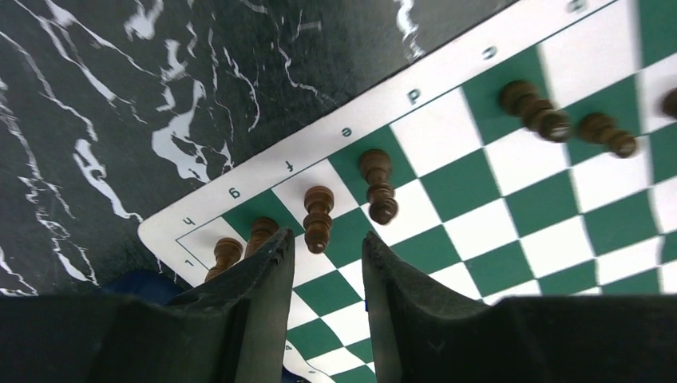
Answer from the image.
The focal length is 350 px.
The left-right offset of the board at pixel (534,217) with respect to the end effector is 123 mm to the right.
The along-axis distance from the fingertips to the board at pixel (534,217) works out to 39 mm.
